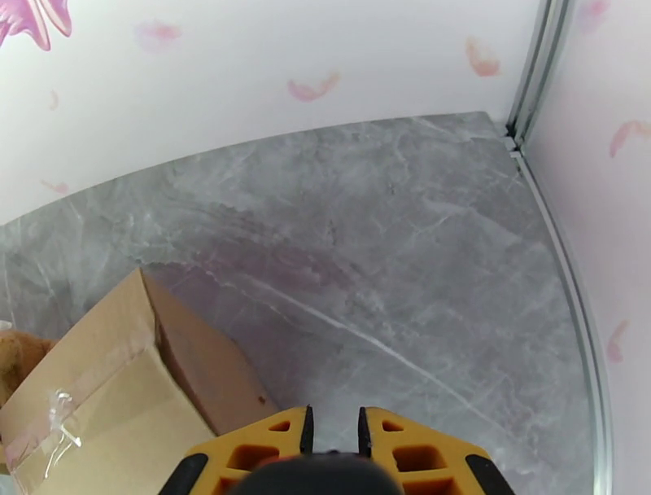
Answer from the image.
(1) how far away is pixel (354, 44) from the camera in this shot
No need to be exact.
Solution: 345 mm.
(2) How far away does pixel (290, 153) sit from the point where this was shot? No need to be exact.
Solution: 440 mm.
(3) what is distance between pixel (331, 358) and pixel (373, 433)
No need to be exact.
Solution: 253 mm.
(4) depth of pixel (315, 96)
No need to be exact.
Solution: 408 mm.
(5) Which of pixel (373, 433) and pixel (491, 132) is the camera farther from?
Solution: Pixel (491, 132).
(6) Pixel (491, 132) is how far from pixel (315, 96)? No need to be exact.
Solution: 251 mm.
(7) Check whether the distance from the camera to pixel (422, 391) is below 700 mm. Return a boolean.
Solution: True
